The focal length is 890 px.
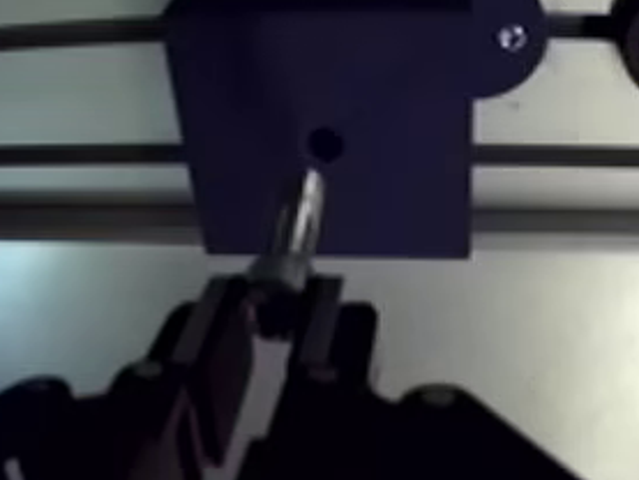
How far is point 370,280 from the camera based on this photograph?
0.33 meters

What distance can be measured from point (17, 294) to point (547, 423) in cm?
23.5

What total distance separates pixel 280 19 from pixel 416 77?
3.5cm

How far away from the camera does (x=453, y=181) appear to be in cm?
22.3

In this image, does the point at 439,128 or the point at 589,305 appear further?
the point at 589,305

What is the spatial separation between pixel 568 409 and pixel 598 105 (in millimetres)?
147

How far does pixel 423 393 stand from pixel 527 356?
0.23m

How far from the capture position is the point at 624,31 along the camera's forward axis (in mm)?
254

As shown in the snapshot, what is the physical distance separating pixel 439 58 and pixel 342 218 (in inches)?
2.12

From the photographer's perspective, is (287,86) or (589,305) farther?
(589,305)

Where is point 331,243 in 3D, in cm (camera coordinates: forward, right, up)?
(24.2, 0.3, -0.1)

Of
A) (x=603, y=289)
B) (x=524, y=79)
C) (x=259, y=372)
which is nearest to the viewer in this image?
(x=524, y=79)

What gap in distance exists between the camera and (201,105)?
0.717 ft

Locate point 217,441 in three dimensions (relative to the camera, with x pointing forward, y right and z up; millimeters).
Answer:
(149, -18, -34)

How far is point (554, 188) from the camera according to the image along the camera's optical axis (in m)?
0.30

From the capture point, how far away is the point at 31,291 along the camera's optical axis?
0.36 metres

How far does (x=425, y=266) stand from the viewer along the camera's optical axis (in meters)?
0.32

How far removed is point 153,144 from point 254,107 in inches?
4.23

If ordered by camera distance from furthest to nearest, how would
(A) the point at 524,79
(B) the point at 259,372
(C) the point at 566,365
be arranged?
(B) the point at 259,372 > (C) the point at 566,365 > (A) the point at 524,79

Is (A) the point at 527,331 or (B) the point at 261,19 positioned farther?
(A) the point at 527,331

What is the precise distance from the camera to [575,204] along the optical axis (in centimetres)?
30.8

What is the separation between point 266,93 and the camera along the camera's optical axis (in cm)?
21.4

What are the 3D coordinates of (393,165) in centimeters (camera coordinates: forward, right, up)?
(22.3, 1.9, 1.9)
